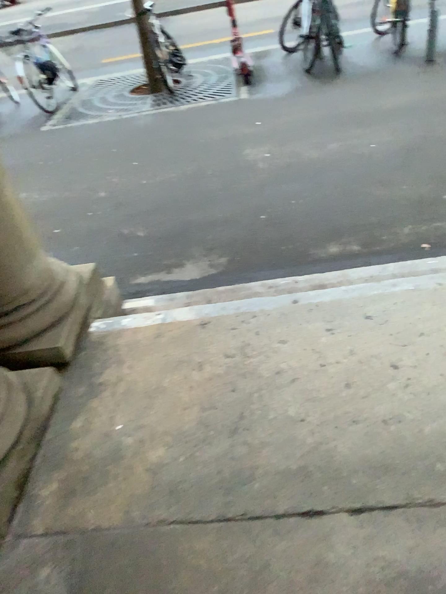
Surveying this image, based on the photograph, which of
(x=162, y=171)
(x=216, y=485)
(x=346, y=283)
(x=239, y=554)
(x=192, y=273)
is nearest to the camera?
(x=239, y=554)

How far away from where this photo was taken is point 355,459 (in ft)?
4.52

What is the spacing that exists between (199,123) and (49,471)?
395 cm

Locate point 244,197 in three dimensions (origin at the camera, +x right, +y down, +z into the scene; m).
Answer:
(0.15, -0.63, 3.32)

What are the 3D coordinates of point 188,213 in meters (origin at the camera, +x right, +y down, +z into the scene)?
(-0.22, -0.51, 3.25)

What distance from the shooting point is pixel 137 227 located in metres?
3.20

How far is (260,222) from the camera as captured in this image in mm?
2990

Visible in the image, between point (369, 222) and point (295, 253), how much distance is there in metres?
0.49

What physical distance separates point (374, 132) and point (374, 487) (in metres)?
3.22

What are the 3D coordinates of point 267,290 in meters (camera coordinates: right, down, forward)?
(0.21, 0.00, 2.27)

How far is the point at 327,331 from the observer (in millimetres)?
1819

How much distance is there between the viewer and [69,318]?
2.06m

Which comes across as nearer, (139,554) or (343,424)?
(139,554)

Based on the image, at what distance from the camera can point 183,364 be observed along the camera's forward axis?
71.8 inches

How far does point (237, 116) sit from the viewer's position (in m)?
4.77

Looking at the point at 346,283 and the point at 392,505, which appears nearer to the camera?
the point at 392,505

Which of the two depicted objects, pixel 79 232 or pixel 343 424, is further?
pixel 79 232

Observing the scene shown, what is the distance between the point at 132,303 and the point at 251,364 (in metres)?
0.91

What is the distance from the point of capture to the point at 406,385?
1.55 m

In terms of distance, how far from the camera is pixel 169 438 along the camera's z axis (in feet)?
5.11

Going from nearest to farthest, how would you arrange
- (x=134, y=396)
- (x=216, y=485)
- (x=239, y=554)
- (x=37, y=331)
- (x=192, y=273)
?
(x=239, y=554) < (x=216, y=485) < (x=134, y=396) < (x=37, y=331) < (x=192, y=273)

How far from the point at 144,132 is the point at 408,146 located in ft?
8.38

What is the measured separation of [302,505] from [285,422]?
276mm
